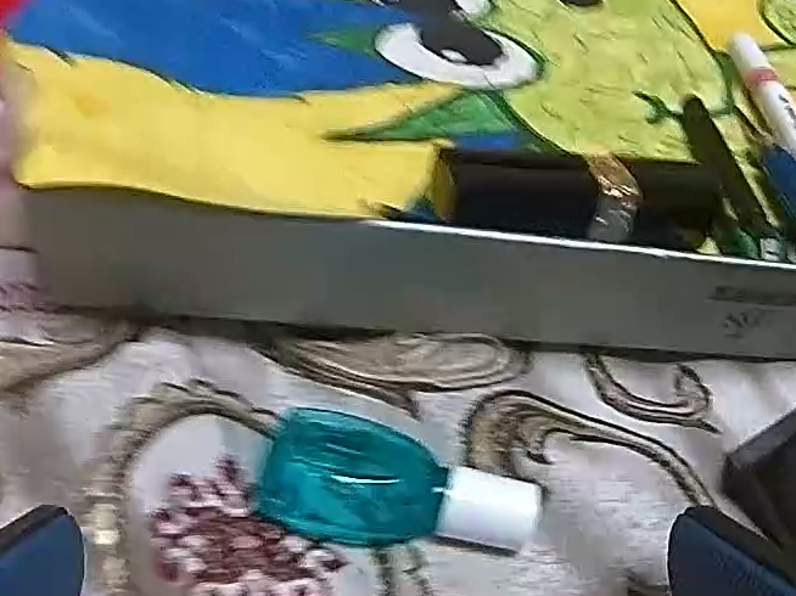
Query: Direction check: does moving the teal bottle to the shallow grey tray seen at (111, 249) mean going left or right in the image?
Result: left
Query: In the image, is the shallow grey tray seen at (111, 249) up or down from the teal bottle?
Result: up
